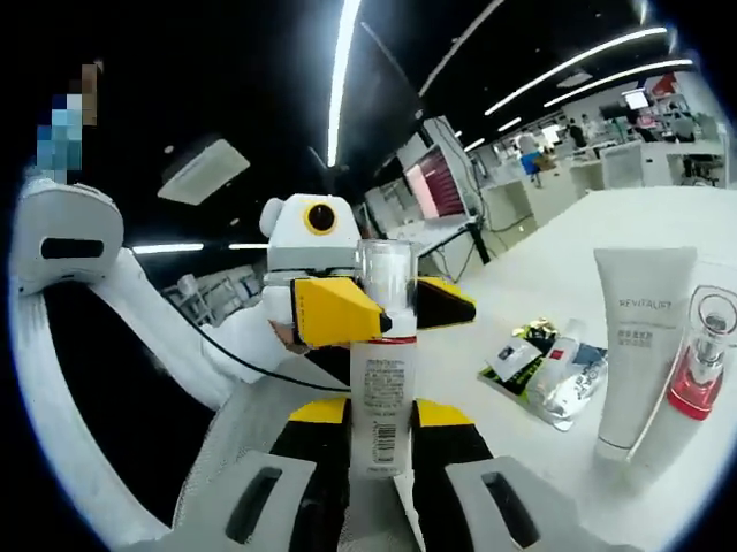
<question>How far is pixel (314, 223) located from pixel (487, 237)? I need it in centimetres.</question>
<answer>372.9 centimeters</answer>
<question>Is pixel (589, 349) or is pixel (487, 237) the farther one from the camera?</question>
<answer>pixel (487, 237)</answer>
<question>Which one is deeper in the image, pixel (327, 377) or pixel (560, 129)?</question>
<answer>pixel (560, 129)</answer>
